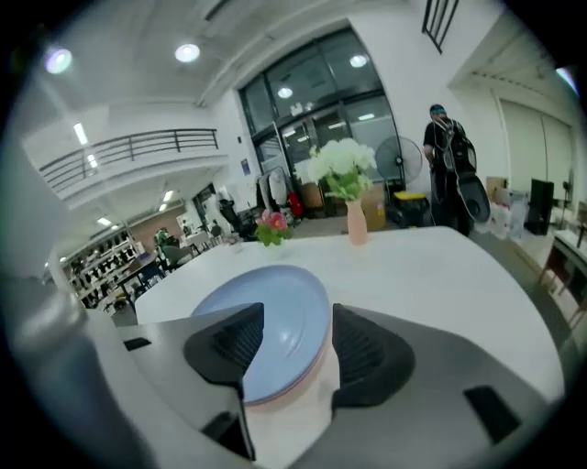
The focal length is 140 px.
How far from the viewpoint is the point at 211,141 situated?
12.669 feet

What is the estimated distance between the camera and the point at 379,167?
2.479 metres

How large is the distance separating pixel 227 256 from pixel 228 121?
5.233m

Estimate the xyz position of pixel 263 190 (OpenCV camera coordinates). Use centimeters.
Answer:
(-95.6, -133.0, 371.1)

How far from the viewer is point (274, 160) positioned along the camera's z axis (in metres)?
3.842

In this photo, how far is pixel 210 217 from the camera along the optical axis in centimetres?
666.4

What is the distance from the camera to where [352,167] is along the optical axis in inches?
11.05

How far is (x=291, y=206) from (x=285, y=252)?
3.291 meters

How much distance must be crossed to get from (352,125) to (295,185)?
2.144 metres

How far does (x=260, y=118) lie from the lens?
347.9cm

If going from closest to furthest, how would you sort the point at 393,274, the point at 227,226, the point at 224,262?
the point at 393,274 < the point at 224,262 < the point at 227,226

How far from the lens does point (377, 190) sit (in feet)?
8.219

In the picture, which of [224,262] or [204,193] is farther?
[204,193]

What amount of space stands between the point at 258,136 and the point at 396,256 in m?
4.807

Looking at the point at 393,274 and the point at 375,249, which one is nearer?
the point at 393,274

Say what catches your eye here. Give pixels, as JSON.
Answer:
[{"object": "pink plate", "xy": [281, 389]}]

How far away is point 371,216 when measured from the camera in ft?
7.743

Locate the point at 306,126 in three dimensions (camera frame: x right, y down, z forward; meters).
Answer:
(0.221, -2.799, 2.966)
